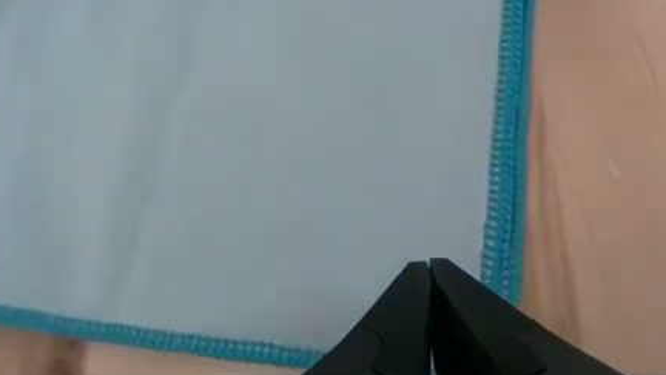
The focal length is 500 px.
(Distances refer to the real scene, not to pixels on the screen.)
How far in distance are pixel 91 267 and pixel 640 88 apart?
169 millimetres

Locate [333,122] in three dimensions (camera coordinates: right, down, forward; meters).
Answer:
(0.001, -0.020, 0.154)

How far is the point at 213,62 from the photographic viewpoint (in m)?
0.170

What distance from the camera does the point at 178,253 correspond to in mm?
149

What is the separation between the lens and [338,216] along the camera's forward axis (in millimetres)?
143

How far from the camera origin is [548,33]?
15.0 centimetres

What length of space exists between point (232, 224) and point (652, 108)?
0.126 metres

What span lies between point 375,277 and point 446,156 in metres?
0.040

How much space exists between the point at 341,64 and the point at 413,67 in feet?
0.076

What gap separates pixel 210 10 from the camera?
7.00 inches

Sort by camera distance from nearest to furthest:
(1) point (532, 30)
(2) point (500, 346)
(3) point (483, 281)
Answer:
1. (2) point (500, 346)
2. (3) point (483, 281)
3. (1) point (532, 30)

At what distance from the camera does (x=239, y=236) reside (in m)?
0.147

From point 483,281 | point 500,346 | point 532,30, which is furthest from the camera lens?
point 532,30

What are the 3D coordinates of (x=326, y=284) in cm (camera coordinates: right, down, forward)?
(-0.2, 2.7, 13.7)

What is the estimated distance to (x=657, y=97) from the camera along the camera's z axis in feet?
0.446

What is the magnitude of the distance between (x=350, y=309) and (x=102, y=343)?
0.231ft

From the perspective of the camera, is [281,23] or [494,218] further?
[281,23]

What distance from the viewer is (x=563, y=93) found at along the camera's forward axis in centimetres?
14.2

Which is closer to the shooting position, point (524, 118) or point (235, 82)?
point (524, 118)

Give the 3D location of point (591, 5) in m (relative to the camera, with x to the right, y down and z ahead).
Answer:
(0.081, -0.057, 0.150)

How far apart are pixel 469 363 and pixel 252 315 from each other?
0.080 metres

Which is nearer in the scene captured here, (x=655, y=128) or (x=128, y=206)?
(x=655, y=128)

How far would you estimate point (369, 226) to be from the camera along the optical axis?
0.140m
